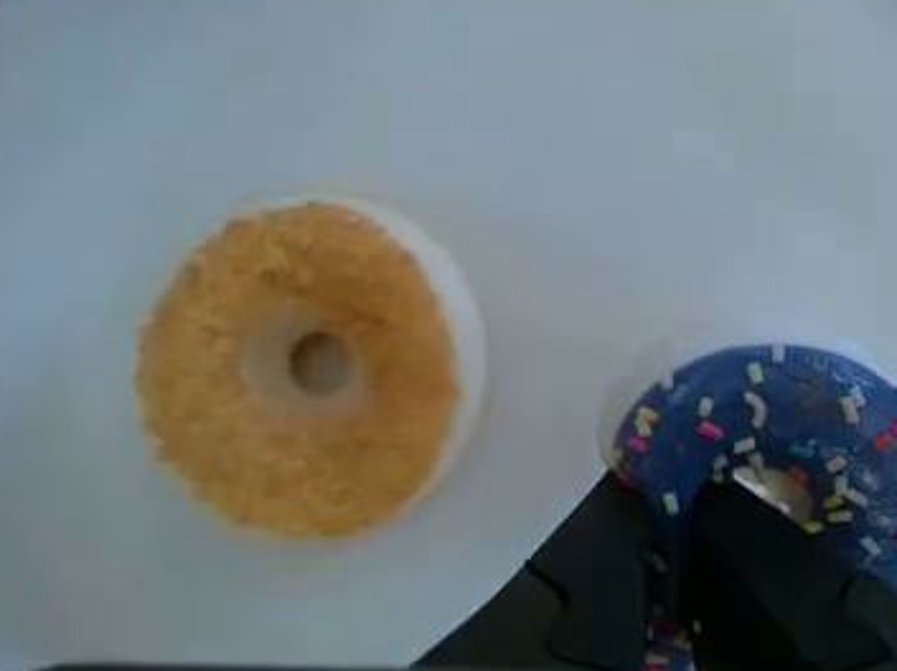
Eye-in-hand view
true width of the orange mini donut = 0.042 m
